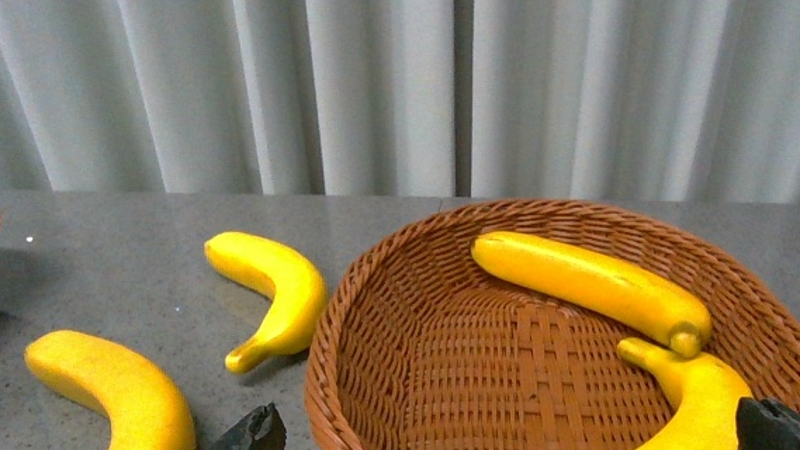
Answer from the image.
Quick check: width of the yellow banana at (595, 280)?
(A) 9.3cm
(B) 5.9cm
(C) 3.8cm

C

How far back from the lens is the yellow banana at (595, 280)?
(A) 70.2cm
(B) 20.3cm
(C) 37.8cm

C

